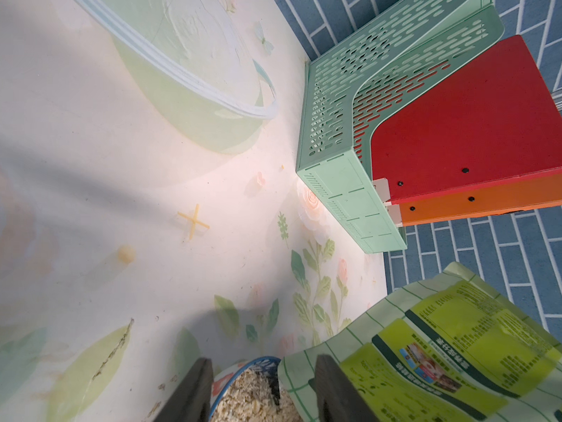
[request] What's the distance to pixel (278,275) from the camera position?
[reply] about 29.0 centimeters
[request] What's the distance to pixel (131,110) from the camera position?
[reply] about 18.2 centimeters
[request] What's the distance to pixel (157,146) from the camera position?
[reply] about 19.4 centimeters
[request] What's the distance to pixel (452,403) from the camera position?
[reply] about 14.9 centimeters
